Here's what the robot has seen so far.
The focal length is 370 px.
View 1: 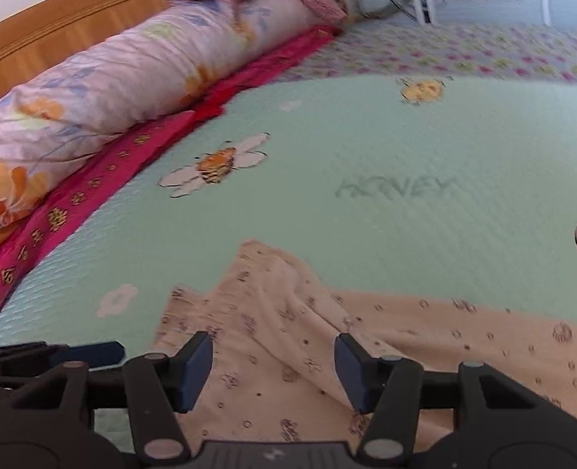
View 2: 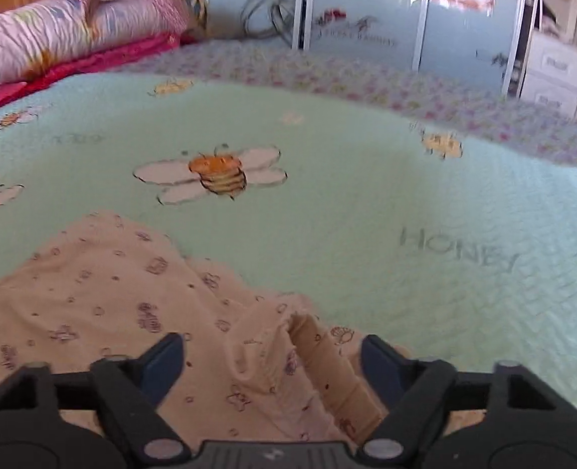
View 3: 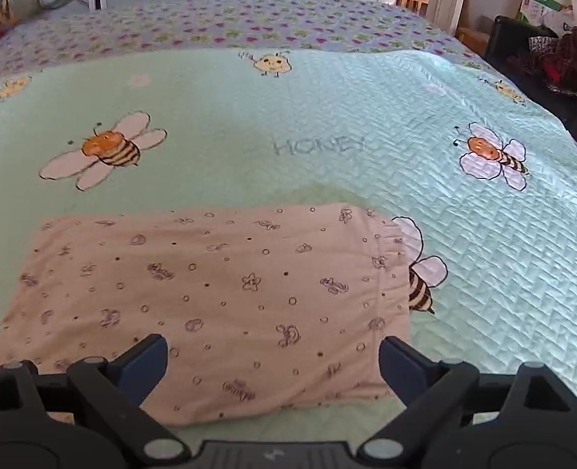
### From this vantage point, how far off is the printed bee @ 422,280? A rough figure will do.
32 cm.

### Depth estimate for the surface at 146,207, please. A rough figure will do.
37 cm.

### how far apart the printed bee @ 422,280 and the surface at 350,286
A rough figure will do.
7 cm.

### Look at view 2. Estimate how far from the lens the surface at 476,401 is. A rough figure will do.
8 cm.

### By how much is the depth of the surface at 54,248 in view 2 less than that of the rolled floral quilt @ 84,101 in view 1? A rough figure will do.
28 cm.

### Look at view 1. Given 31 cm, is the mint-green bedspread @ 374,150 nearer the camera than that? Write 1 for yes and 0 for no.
0

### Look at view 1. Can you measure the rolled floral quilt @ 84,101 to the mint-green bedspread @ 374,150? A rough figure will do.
49 cm.

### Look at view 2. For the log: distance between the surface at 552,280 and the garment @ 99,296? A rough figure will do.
40 cm.

